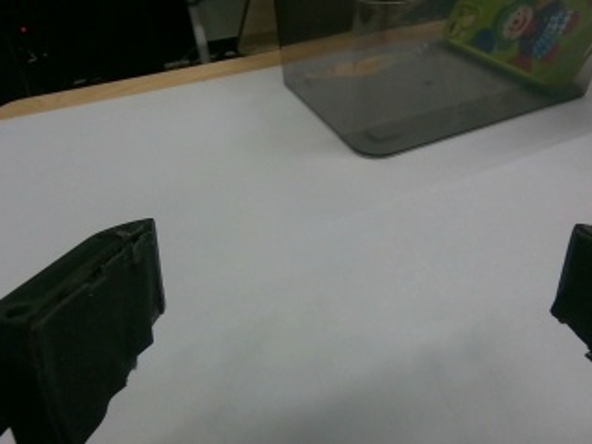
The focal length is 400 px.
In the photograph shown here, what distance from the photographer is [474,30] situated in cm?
23.9

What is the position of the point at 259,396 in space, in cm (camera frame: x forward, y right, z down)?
(16.1, -1.4, 7.0)

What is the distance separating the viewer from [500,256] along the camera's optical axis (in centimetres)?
20.3

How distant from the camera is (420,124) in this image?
27.0 cm

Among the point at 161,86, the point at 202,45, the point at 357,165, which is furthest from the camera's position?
the point at 202,45

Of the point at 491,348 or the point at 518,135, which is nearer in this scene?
the point at 491,348

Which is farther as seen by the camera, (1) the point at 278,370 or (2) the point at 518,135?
(2) the point at 518,135

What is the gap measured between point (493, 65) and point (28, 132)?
14.20 inches

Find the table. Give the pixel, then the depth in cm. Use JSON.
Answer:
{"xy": [319, 276], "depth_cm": 20.4}

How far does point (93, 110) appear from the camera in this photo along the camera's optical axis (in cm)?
36.3

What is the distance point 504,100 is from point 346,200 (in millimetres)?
151

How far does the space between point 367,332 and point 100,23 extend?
5.730ft

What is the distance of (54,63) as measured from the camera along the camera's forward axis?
1.663 m

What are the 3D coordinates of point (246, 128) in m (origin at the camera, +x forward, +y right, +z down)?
(0.320, -0.038, -0.074)

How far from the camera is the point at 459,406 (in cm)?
15.0

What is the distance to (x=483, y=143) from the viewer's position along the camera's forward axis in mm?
281

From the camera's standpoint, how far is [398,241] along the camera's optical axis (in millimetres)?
217

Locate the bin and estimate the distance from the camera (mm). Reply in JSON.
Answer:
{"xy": [420, 102], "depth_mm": 258}

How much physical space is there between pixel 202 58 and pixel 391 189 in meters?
1.577
